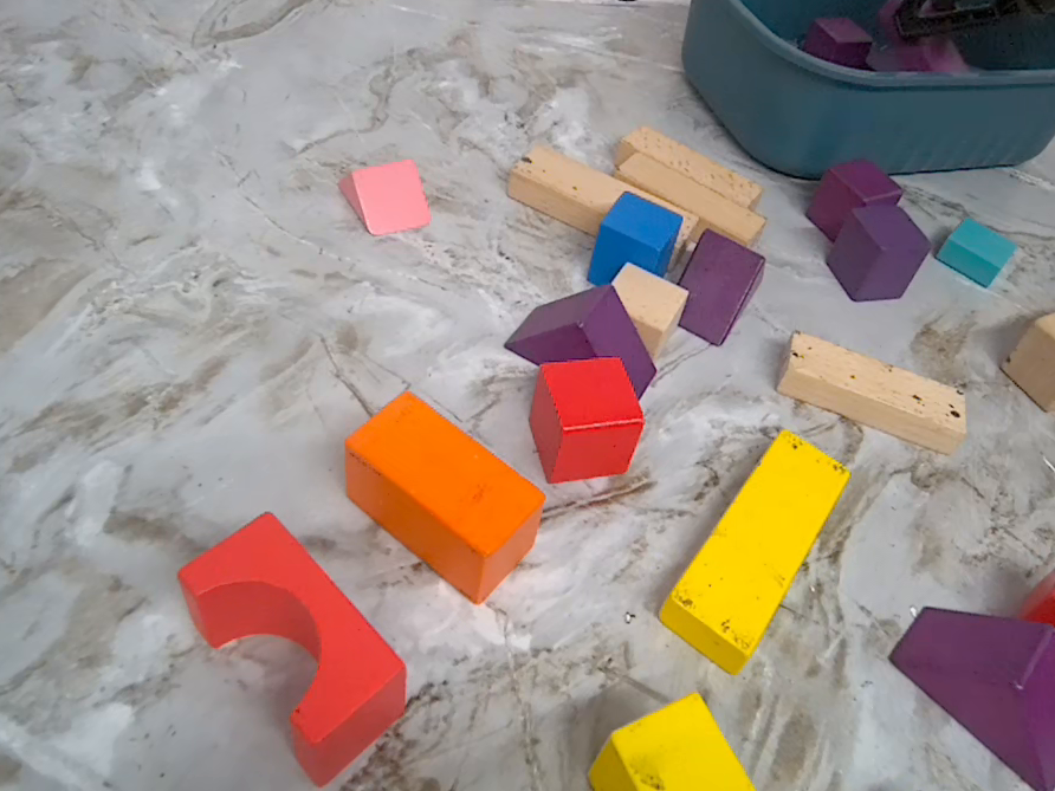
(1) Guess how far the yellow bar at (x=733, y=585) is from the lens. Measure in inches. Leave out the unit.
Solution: 9.7
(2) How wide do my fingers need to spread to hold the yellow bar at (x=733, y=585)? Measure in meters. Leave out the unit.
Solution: 0.028
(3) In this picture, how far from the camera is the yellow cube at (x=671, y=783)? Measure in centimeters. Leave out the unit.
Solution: 19.1
